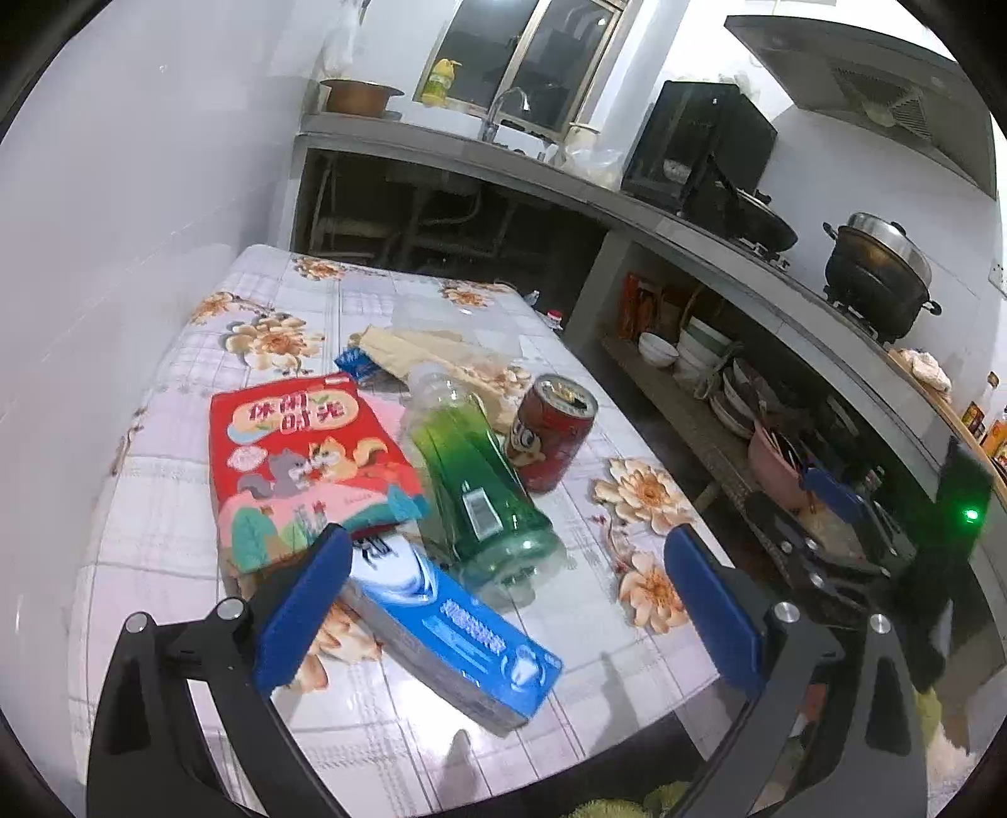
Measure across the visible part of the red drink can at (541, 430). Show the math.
True span ≈ 6.0 cm
Endpoints: (516, 415), (577, 452)
Span in pixels = √((577 - 516)² + (452 - 415)²) = 71 px
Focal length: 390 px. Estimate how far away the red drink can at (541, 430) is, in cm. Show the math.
Distance from the camera = focal length · true span / span in pixels = 390 · 6.0 / 71 = 33.0 cm
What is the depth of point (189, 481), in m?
0.215
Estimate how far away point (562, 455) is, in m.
0.320
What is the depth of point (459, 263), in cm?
145.2
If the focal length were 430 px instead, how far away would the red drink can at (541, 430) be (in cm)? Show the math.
Distance from the camera = focal length · true span / span in pixels = 430 · 6.0 / 71 = 36.3 cm
